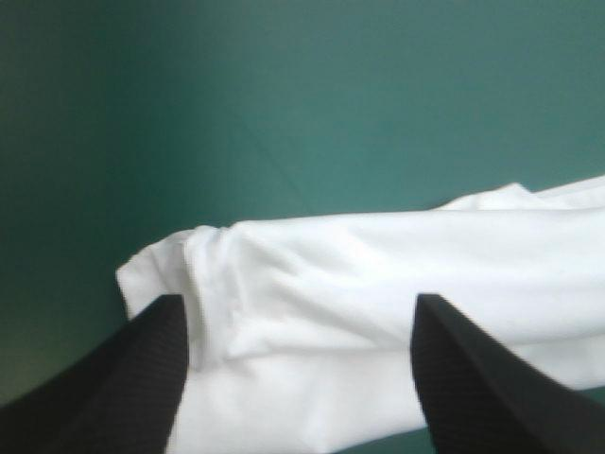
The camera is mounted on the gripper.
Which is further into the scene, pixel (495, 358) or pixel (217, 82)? Pixel (217, 82)
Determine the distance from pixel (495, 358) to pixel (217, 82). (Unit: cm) 24.3 cm
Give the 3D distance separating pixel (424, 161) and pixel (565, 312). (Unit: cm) 12.6 cm
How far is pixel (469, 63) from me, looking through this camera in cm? 31.2 cm
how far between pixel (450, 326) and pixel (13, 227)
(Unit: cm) 25.5 cm
